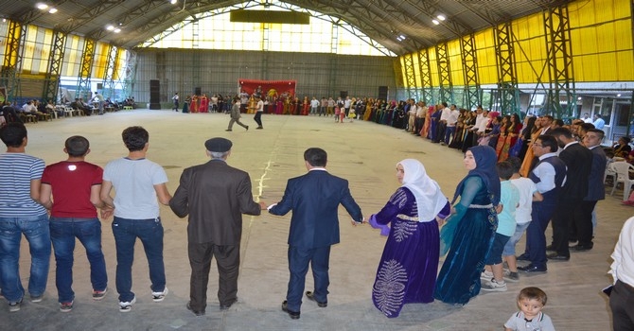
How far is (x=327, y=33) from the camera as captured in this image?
3466cm

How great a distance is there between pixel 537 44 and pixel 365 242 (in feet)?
49.9

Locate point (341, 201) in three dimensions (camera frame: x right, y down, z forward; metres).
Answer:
(0.17, 0.25, 3.51)

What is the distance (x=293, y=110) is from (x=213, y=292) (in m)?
29.6

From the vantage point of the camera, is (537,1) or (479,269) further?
(537,1)

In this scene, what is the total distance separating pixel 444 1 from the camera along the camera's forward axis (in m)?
19.9

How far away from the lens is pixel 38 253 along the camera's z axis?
11.5 feet

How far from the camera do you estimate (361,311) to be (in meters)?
3.72

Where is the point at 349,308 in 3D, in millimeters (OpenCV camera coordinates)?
(243, 1067, 3760)

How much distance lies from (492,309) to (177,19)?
1258 inches

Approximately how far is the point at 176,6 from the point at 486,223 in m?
28.4

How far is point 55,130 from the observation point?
16297mm

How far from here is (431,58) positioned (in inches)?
1129

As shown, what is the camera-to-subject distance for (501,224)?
4.18 m

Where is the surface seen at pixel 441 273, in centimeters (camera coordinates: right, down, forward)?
(97, 84, 393)

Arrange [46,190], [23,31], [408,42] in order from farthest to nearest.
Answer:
[408,42], [23,31], [46,190]

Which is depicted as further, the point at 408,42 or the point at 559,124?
the point at 408,42

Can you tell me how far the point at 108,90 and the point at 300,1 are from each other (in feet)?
44.0

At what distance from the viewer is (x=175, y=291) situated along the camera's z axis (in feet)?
12.8

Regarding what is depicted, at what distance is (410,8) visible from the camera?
75.9 ft

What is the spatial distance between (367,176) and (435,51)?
19133 millimetres

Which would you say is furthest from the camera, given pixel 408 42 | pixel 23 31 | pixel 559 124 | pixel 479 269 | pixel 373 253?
pixel 408 42

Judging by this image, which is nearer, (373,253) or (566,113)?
(373,253)
